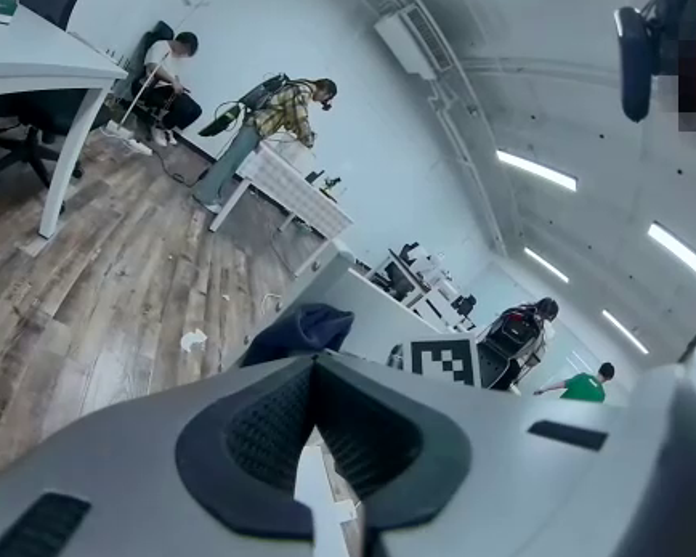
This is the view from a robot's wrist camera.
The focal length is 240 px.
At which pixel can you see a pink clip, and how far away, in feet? pink clip not visible
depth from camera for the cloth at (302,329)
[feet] 0.8
